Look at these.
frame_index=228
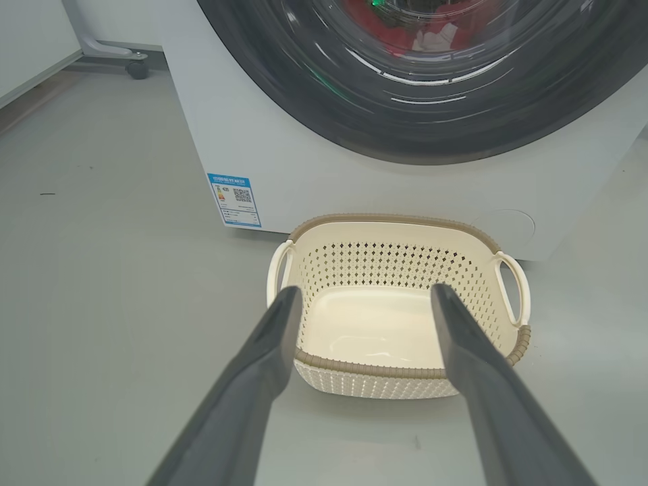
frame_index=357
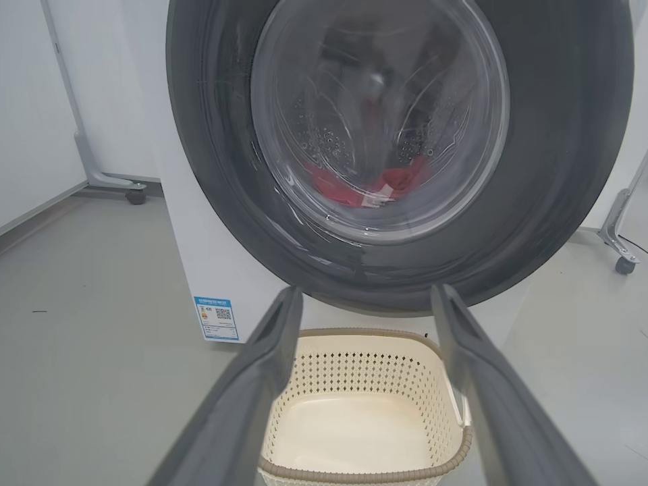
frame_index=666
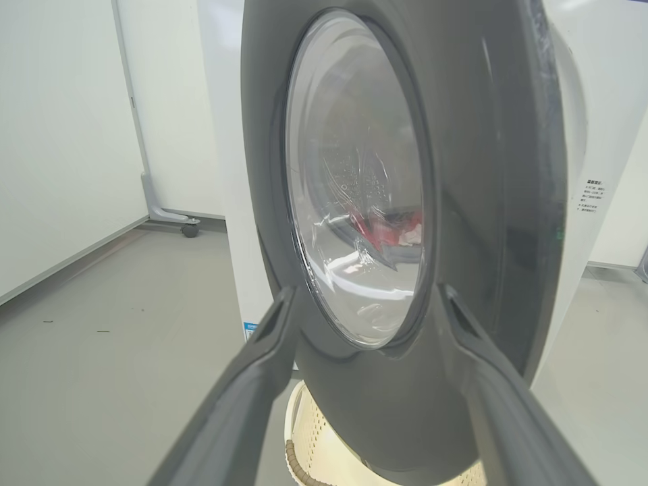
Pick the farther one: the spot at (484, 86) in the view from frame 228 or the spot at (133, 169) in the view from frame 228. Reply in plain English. The spot at (133, 169) in the view from frame 228 sits farther back.
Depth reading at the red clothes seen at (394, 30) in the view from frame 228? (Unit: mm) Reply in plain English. 355 mm or so.
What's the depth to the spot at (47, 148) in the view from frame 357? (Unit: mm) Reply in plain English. 955 mm from the camera.
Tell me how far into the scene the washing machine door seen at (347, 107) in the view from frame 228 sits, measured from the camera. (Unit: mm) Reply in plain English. Approximately 336 mm.
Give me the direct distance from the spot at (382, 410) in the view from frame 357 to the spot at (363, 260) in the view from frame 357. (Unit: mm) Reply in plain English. About 256 mm, straight-line.
